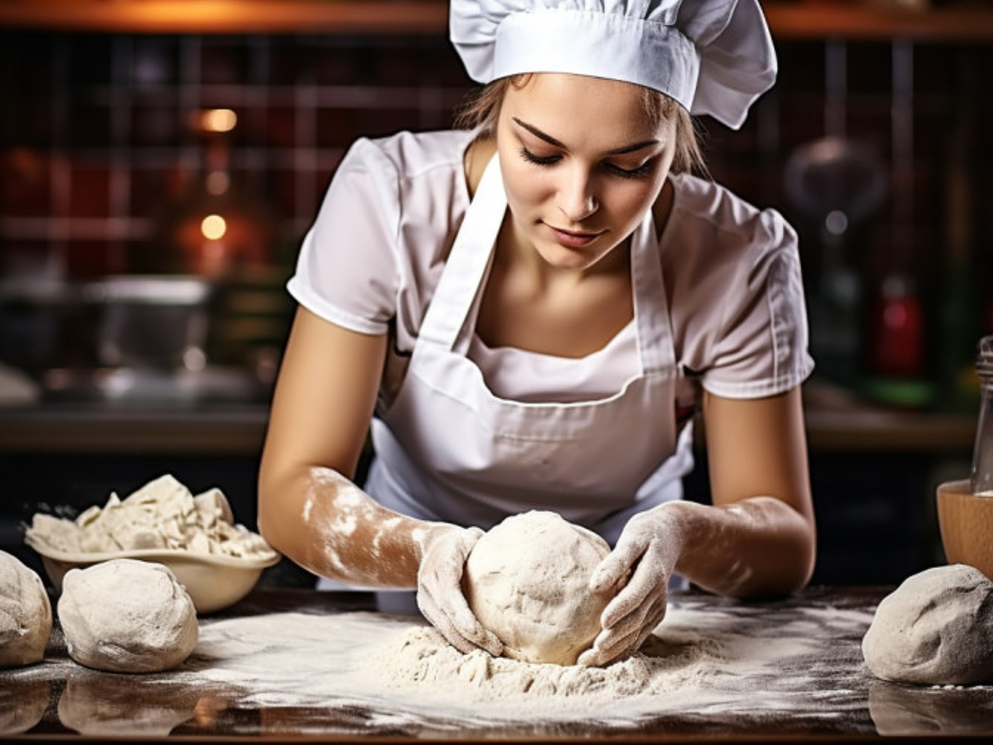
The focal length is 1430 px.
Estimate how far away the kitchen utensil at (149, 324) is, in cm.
342.0
